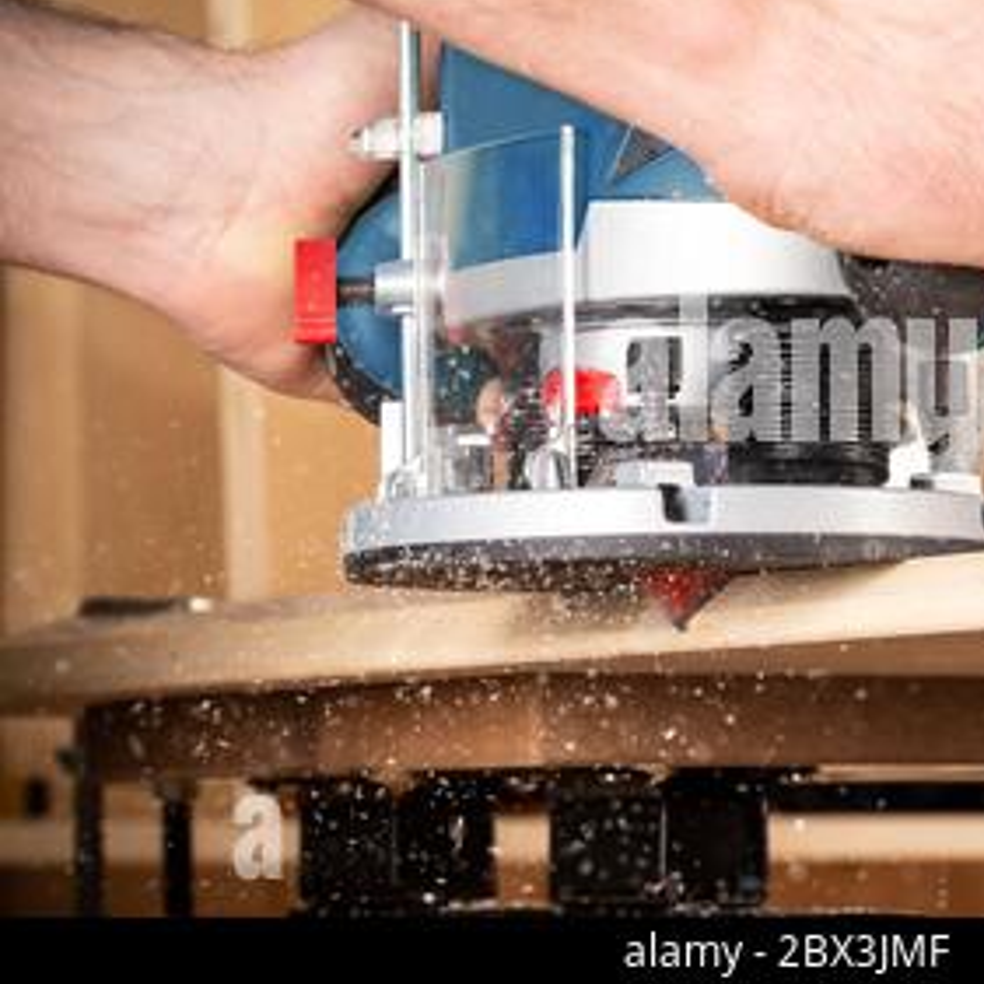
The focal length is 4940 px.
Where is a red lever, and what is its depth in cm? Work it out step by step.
Pixel: (316, 292)
Opposite edges: (316, 239), (316, 344)
Size in pixels = 344 - 239 = 105 px
Actual size ≈ 2.5 cm
Distance from the camera = focal length * actual size / size in pixels = 4940 * 2.5 / 105 = 117.6 cm
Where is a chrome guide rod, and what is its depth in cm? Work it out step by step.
Pixel: (418, 267)
Opposite edges: (407, 22), (418, 492)
Size in pixels = sqrt((418 - 407)^2 + (492 - 22)^2) = 470 px
Actual size ≈ 10.9 cm
Distance from the camera = focal length * actual size / size in pixels = 4940 * 10.9 / 470 = 114.6 cm
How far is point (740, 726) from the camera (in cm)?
129.5
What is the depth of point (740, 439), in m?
1.094
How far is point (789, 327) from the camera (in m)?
1.104
